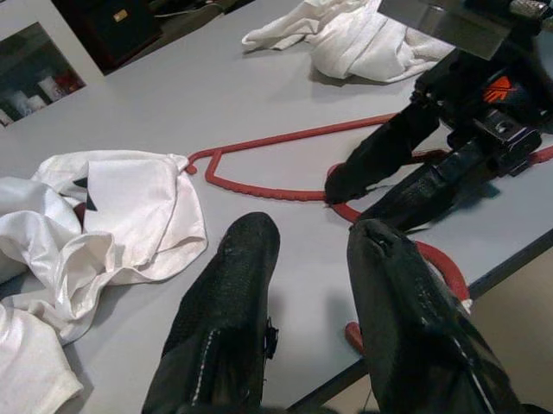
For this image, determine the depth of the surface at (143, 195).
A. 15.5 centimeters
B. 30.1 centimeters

B.

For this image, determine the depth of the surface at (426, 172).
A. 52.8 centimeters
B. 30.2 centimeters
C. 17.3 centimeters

C.

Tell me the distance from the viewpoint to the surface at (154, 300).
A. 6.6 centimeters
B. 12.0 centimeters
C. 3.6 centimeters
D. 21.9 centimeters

D.

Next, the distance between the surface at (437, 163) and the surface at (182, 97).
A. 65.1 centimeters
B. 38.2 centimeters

B.

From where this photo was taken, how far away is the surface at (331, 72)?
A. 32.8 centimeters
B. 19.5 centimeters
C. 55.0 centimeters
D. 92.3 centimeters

A.

